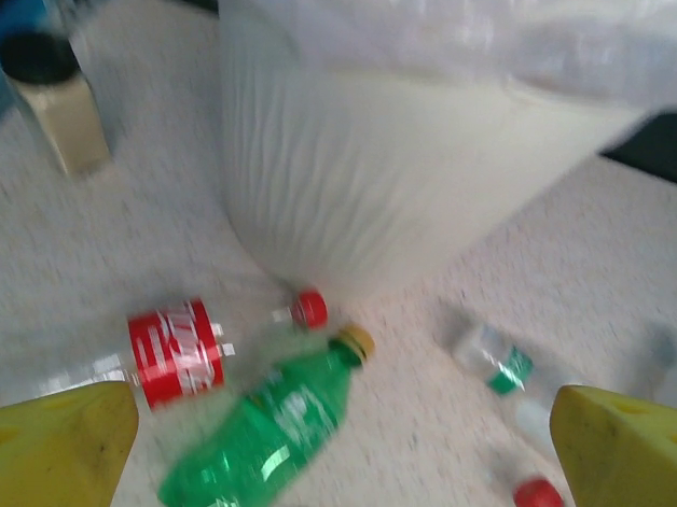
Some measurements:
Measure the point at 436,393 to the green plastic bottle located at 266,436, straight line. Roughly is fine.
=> 16 cm
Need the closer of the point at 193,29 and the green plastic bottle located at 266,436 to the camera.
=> the green plastic bottle located at 266,436
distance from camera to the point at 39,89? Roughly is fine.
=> 27 cm
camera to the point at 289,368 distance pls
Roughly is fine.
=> 27 cm
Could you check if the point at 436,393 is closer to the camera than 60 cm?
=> yep
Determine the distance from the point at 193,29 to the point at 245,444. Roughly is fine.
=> 44 cm
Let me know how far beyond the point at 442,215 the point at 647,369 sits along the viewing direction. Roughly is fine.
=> 20 cm
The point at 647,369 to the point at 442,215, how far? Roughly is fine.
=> 35 cm
